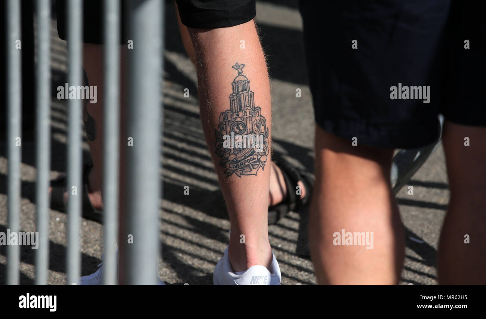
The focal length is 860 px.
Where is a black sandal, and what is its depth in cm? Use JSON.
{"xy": [291, 194], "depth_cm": 157.9}
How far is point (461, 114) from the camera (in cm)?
102.9
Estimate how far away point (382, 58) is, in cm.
102.2
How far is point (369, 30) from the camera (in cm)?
101.8
